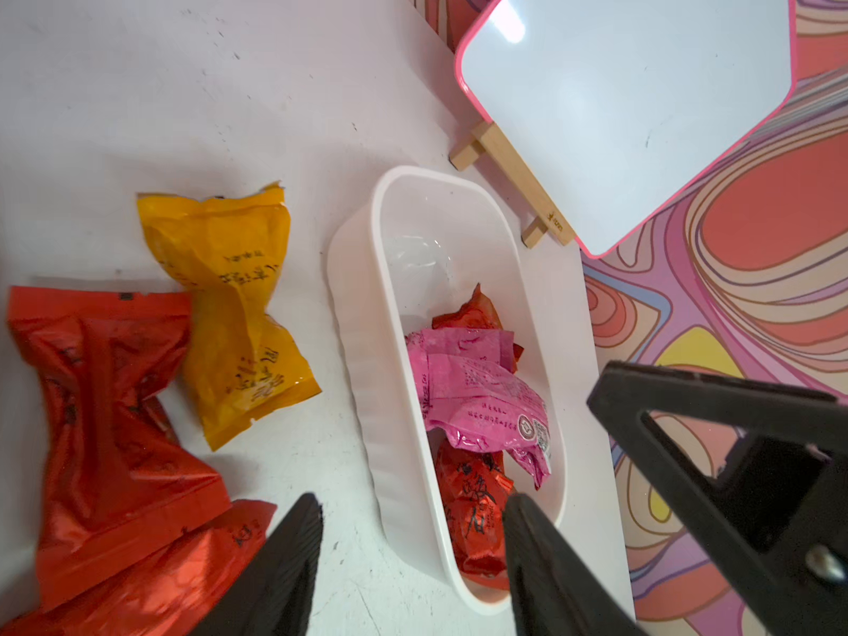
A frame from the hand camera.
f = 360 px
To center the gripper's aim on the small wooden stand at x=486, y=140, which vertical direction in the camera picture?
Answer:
up
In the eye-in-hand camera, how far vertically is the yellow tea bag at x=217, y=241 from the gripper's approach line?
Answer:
up by 49 mm
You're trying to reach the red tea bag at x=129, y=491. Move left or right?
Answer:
left
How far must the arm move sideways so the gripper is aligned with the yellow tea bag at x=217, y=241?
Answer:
left by 75 mm
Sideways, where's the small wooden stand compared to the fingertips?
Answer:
right by 72 mm
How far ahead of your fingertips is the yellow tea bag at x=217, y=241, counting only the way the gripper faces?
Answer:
71 mm
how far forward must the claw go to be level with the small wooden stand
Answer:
313 mm
